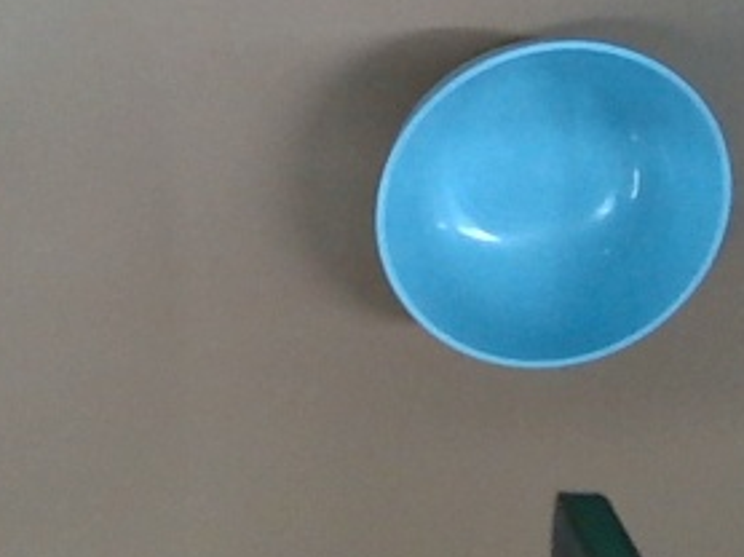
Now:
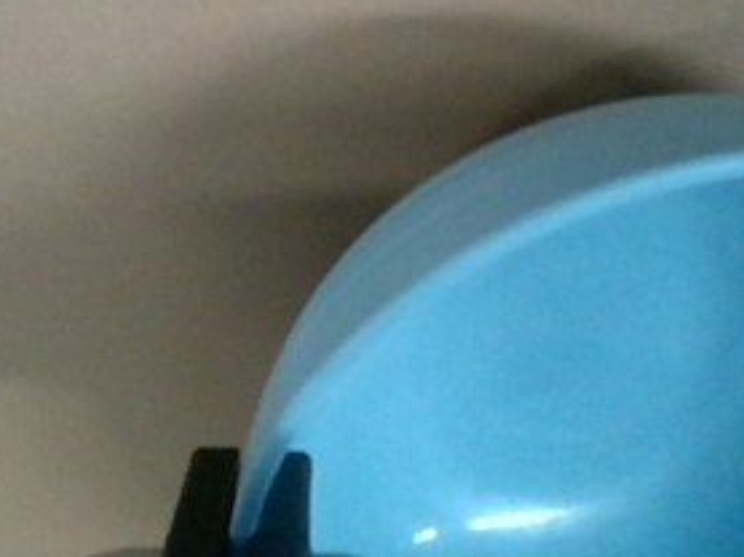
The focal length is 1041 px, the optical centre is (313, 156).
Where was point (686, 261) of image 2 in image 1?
[570, 123]
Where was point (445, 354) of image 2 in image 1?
[472, 170]
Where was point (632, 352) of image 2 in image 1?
[552, 168]
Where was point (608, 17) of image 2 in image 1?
[527, 20]
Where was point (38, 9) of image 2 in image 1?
[308, 25]
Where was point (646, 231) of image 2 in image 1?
[551, 110]
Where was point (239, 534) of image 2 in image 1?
on the gripper
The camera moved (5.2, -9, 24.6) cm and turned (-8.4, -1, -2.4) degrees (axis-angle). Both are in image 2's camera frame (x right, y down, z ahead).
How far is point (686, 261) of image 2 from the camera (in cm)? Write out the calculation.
In image 1: (570, 123)
Lens distortion: small
Corrected for the turn = (570, 123) rotated by (8.4, 1, 2.4) degrees = (598, -21)
Shift in y = -21 - 261 = -282 px
Pixels from centre = -21 - 156 = -177 px
Depth = (focal length * move down - pixels from centre * move ahead) / shift = (1041 * (-9) - (-177) * 24.6) / (-282) = (-9369 - (-4354.2)) / (-282) = -5014.8 / (-282) = 17.8 cm
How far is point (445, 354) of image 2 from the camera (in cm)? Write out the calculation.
In image 1: (472, 170)
Lens distortion: small
Corrected for the turn = (472, 170) rotated by (8.4, 1, 2.4) degrees = (495, 24)
Shift in y = 24 - 354 = -330 px
Pixels from centre = 24 - 156 = -132 px
Depth = (focal length * move down - pixels from centre * move ahead) / shift = (1041 * (-9) - (-132) * 24.6) / (-330) = (-9369 - (-3247.2)) / (-330) = -6121.8 / (-330) = 18.6 cm
